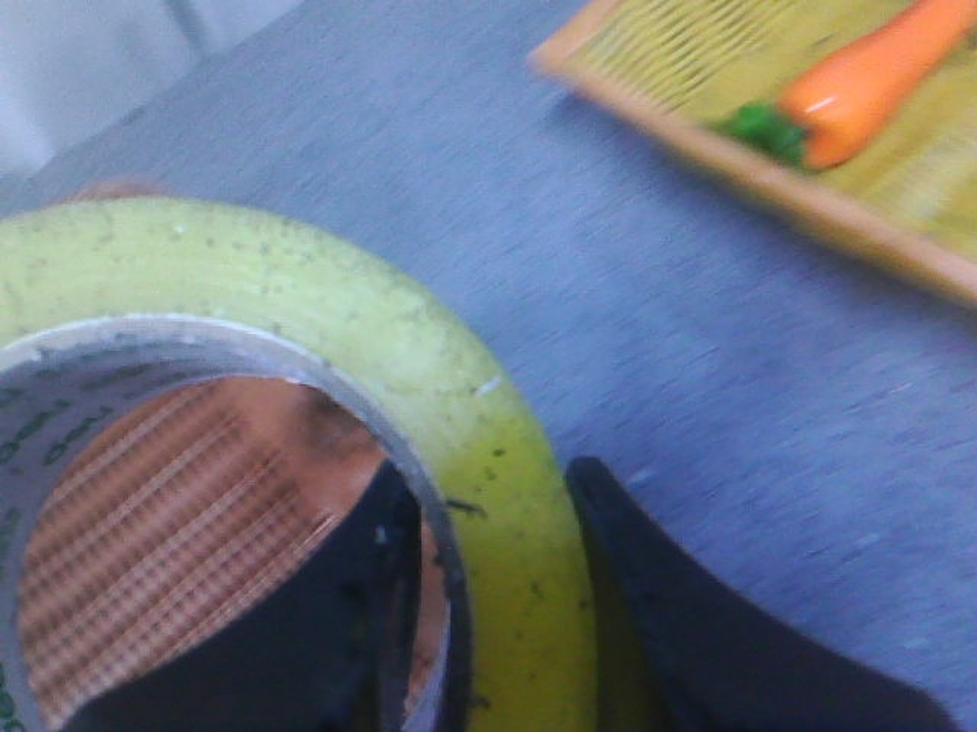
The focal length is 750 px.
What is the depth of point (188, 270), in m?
0.089
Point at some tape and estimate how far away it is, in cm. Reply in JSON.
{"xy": [138, 298], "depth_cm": 8.8}
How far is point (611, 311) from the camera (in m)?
0.324
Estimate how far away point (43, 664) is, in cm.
27.6
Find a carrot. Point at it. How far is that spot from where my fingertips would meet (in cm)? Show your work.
Where the fingertips would meet: pixel (486, 549), depth ≈ 11.6 cm
Carrot: pixel (840, 102), depth ≈ 30.3 cm
Forward = object depth - fingertip depth = 30.3 - 11.6 = 18.7 cm
Right of the fingertips ≈ 14.0 cm
Down from the fingertips ≈ -12.6 cm
Distance = √(forward² + right² + down²) = √(18.7² + 14.0² + (-12.6)²) = 26.5 cm
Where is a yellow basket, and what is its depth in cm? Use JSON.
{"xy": [673, 64], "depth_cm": 35.0}
